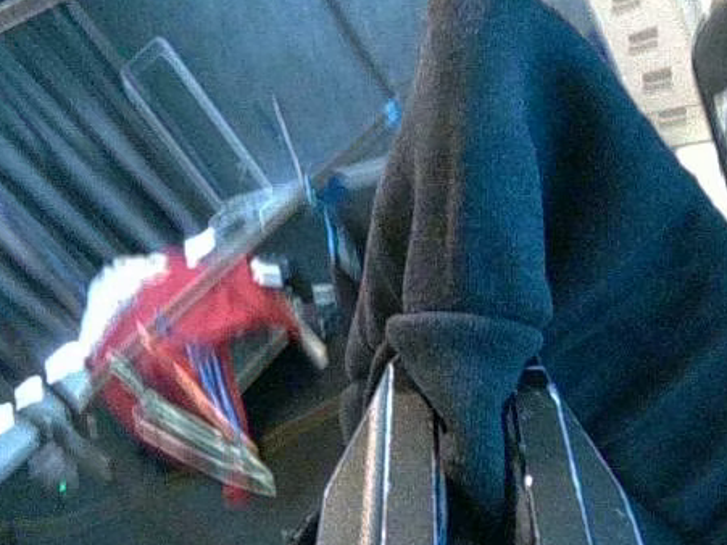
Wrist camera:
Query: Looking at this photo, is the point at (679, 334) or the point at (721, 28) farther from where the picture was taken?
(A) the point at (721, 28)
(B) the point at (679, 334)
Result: A
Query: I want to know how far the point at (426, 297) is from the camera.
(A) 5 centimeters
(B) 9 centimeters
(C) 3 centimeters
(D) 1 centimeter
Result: B
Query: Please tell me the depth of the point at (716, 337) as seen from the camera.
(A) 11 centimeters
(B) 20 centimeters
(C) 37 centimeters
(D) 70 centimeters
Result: A
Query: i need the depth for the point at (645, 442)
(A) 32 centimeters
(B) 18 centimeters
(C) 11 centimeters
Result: C
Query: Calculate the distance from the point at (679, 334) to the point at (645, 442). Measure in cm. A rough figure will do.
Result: 2 centimeters.
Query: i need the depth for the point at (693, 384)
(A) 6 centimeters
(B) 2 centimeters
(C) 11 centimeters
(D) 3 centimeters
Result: C
